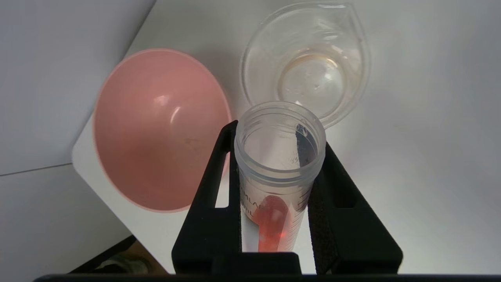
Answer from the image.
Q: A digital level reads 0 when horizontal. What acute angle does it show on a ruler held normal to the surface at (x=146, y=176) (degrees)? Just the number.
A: 17
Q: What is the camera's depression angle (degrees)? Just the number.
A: 73
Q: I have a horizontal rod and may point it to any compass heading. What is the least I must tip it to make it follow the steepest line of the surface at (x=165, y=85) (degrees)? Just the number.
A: 57
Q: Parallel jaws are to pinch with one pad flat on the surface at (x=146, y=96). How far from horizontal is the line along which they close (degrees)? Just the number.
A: 35
